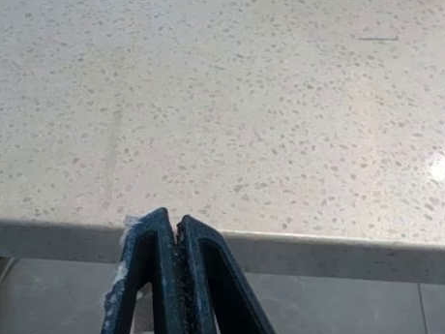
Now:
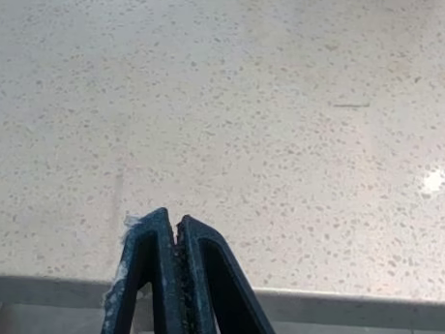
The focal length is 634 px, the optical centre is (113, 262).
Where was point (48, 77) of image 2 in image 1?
[39, 10]
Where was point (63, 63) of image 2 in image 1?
out of view
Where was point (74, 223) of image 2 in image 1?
[66, 162]
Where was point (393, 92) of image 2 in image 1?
[424, 25]
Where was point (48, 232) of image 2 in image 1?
[37, 173]
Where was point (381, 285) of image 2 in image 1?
[417, 229]
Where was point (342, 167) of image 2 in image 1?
[369, 104]
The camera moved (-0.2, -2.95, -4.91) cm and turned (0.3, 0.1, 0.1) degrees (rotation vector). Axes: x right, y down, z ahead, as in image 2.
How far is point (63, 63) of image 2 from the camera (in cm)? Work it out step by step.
Same point in image 1: out of view, so can't triangulate
Depth by eye ≈ 48.4 cm
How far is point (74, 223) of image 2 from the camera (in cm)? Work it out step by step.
Same point in image 1: (66, 162)
Lens distortion: small
Corrected for the turn = (66, 162) rotated by (-0.3, -0.1, -0.1) degrees = (65, 165)
Parallax in y = 165 - 223 = -58 px
Pixels from centre = 165 - 262 = -97 px
Depth = (focal length · move down - pixels from centre · move ahead) / parallax = (634 · (-2.95) - (-97) · (-4.91)) / (-58) = (-1870.3 - 476.27) / (-58) = -2346.57 / (-58) = 40.5 cm
